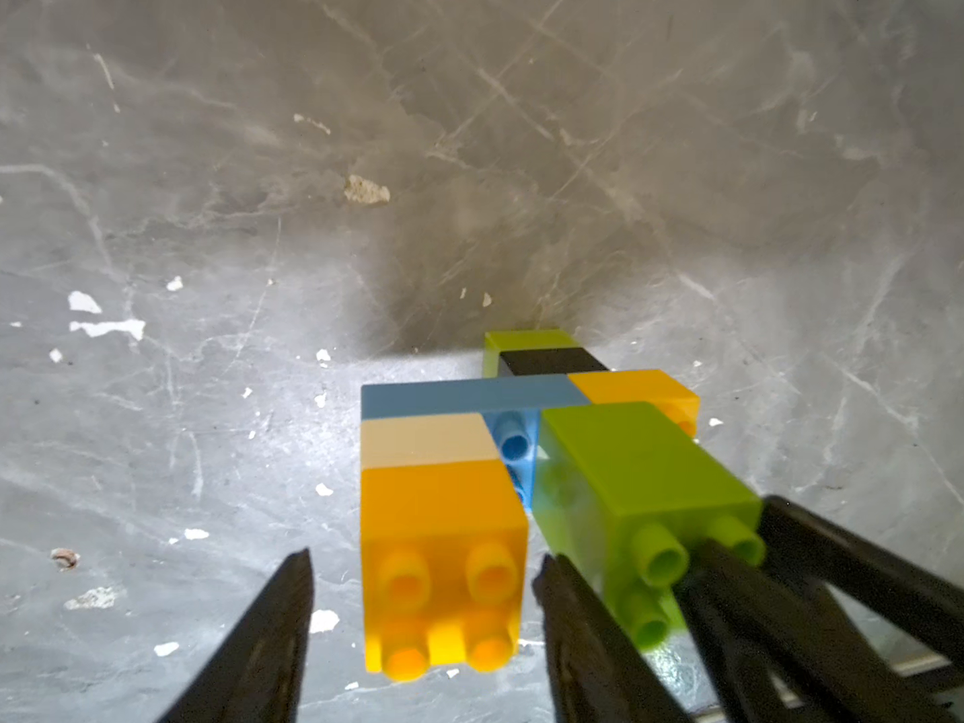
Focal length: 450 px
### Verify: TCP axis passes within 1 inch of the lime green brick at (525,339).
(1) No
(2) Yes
1

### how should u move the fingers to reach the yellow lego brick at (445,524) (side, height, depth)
Right 0.2 inches / up 0.7 inches / back 0.0 inches.

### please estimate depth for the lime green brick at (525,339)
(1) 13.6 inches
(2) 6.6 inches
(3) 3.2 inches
2

